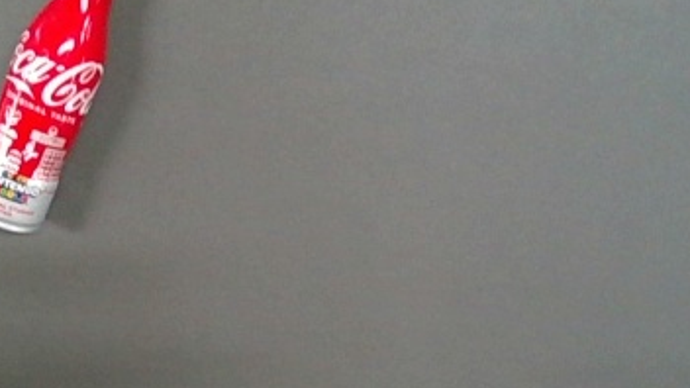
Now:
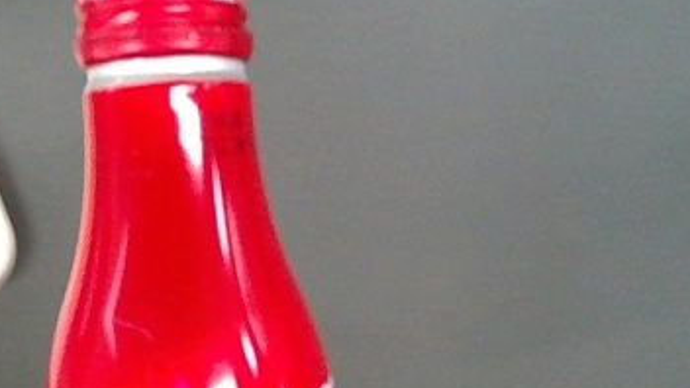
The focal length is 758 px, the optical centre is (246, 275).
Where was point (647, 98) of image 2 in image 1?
[455, 97]
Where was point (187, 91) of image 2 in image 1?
moved
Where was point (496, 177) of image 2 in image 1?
[308, 130]
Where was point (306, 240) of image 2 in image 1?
[126, 138]
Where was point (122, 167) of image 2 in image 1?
moved
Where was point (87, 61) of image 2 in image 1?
moved
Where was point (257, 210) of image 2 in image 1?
moved
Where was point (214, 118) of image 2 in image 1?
moved
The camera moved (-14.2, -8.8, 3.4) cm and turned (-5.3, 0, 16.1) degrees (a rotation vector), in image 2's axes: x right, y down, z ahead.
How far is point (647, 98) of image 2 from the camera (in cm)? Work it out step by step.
In image 1: (455, 97)
Lens distortion: small
Without the rotation = (455, 97) rotated by (5.3, 0, -16.1) degrees = (392, -31)
Disparity in x = 392 − 647 = -255 px
Pixels from centre = 392 − 246 = 146 px
Depth = (focal length × move right − pixels from centre × move ahead) ÷ disparity = (758 × (-14.2) − 146 × 3.4) ÷ (-255) = (-10763.6 − 496.4) ÷ (-255) = -11260 ÷ (-255) = 44.2 cm
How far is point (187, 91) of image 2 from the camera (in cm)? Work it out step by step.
In image 1: it moved, so can't triangulate
Estimated depth ≈ 11.2 cm
